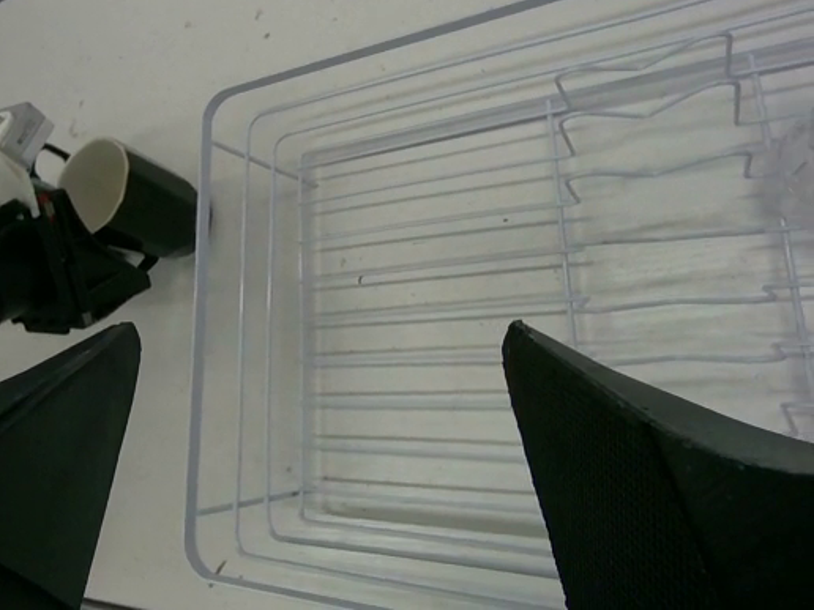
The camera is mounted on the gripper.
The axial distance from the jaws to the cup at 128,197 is 9.4 inches.
